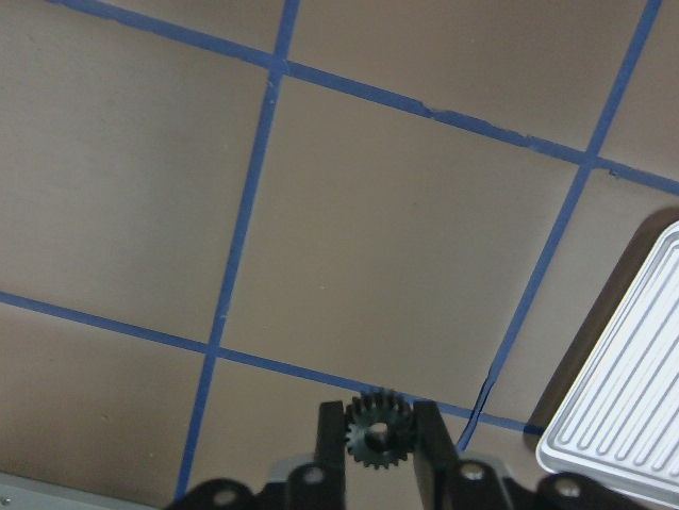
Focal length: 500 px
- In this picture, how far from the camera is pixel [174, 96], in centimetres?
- It's about 36 cm away.
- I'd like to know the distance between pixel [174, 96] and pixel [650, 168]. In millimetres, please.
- approx 359 mm
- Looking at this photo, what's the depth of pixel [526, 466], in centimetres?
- Roughly 47 cm from the viewpoint.
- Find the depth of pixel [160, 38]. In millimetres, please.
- It's 346 mm away.
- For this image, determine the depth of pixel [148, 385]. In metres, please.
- It's about 0.44 m away.
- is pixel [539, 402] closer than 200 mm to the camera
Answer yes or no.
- no
